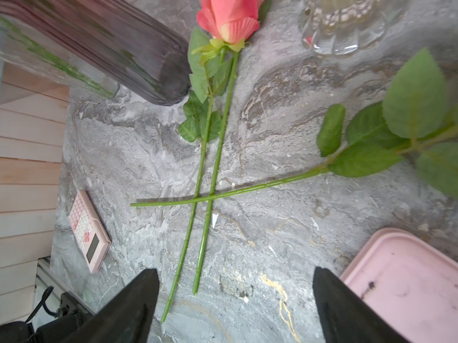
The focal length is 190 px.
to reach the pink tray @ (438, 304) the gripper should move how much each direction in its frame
right by 13.1cm, down by 4.2cm, forward by 1.4cm

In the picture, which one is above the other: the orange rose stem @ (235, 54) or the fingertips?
the orange rose stem @ (235, 54)

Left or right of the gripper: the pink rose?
left

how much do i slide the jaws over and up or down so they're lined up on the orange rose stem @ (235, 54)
left by 0.4cm, up by 10.1cm

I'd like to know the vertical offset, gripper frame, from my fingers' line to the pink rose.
up by 13.1cm

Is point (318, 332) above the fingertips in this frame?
no

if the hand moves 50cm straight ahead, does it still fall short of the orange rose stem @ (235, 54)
no

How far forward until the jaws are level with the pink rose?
18.6cm

